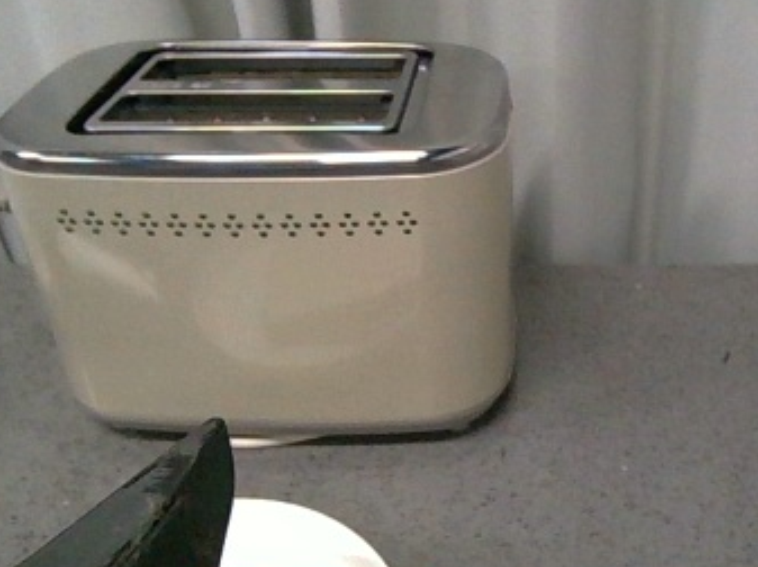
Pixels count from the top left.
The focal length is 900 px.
| spatial distance the toaster at pixel column 271, row 257 to the plate at pixel column 298, row 543 | 13.7 cm. |
| the toaster at pixel column 271, row 257 span across | 23.7 cm. |
